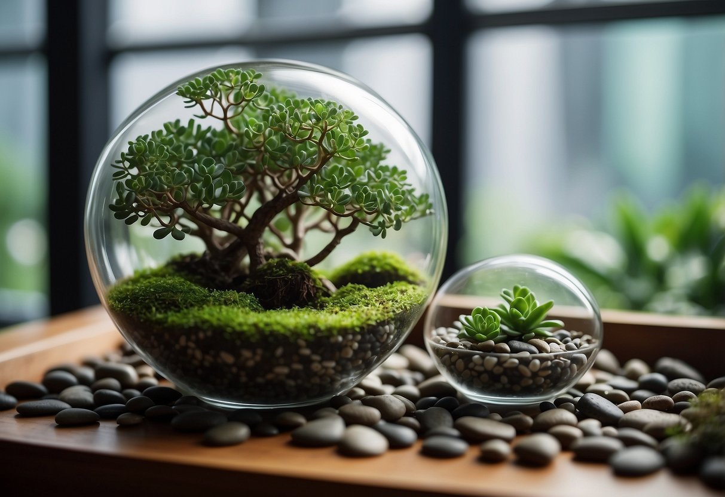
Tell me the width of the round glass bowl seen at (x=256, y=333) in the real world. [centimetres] 20 cm
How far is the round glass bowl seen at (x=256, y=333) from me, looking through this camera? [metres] 0.50 m
